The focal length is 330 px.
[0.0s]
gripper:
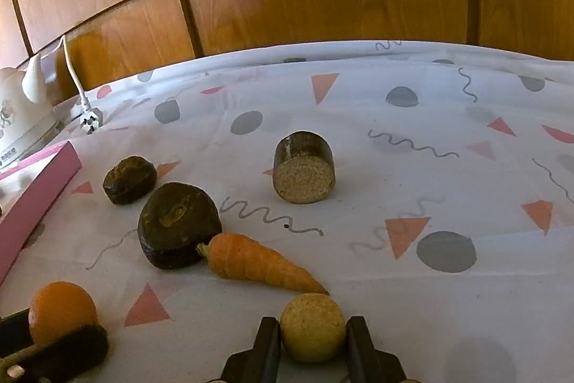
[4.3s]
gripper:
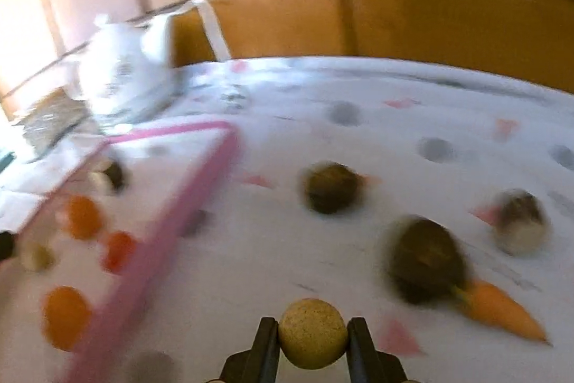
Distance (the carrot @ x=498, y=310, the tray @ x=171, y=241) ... 20.5 centimeters
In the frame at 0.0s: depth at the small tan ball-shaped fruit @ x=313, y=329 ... 10.8 centimeters
